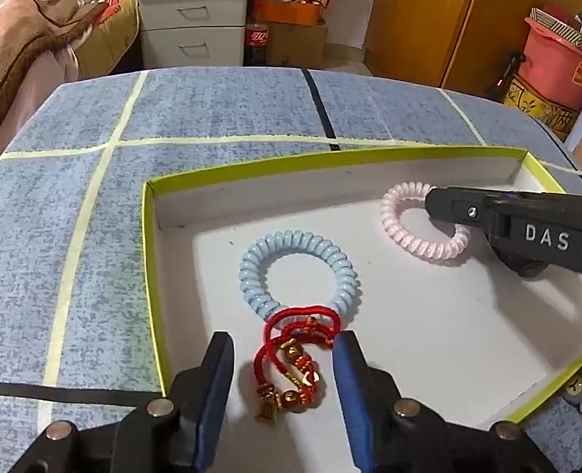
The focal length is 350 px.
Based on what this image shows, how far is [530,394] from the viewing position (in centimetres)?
12.7

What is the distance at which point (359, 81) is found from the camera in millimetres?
311

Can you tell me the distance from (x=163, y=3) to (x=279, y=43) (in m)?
0.56

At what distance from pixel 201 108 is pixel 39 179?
0.434 feet

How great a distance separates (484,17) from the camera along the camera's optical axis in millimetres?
752

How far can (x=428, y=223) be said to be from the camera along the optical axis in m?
0.20

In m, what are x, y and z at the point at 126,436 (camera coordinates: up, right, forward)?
(-0.044, -0.036, 0.061)

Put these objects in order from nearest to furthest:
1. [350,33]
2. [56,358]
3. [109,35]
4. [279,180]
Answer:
[56,358], [279,180], [109,35], [350,33]

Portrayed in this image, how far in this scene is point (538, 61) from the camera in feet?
2.44

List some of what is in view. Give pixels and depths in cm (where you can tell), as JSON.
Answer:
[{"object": "box", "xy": [153, 270], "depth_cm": 12.8}, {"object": "blue coil band", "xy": [253, 259]}, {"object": "red bracelet", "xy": [296, 366]}, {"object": "pink coil band", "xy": [400, 197]}]

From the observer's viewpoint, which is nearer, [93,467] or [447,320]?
[93,467]

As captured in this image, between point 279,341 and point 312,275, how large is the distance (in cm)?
4.1

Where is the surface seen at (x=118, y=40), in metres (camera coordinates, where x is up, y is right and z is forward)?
(0.624, -0.535, 0.869)

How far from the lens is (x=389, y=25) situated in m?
1.25

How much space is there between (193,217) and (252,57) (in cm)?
136.2

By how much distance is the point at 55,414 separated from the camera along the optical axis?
0.10 m

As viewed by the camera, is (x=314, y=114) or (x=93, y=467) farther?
(x=314, y=114)

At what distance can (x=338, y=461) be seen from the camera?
4.38 inches
